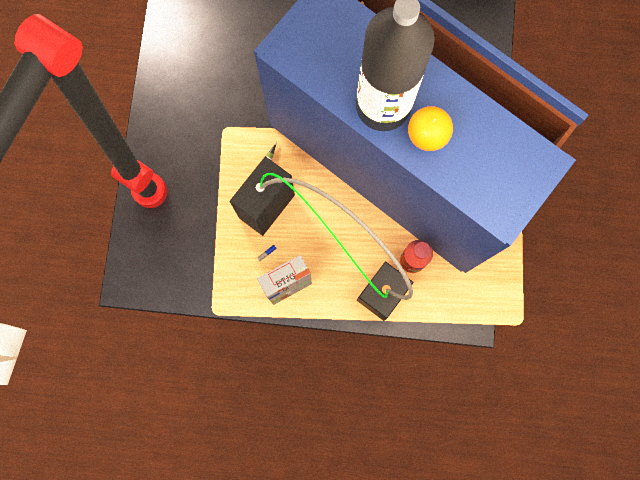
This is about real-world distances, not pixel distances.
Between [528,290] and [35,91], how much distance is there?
1759mm

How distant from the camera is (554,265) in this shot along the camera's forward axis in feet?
7.390

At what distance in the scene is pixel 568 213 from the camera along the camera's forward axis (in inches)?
89.83

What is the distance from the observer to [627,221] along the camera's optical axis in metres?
2.277

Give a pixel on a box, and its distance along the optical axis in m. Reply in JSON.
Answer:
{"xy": [285, 280], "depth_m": 1.228}

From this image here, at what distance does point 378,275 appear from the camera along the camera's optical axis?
4.385 ft

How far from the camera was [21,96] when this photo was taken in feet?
2.733

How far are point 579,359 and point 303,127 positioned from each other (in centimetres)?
137.0

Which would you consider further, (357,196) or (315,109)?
(357,196)

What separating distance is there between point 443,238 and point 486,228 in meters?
0.212

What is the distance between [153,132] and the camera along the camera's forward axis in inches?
57.62

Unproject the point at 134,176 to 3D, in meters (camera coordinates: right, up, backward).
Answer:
(-0.336, 0.115, -1.264)

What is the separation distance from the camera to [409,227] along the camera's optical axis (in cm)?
139.0

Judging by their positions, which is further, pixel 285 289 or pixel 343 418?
pixel 343 418

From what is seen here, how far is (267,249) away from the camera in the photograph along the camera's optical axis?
1411mm

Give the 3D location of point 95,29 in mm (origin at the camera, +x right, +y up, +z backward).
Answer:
(-770, 722, -2394)

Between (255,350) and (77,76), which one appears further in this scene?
(255,350)

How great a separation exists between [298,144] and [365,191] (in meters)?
0.175
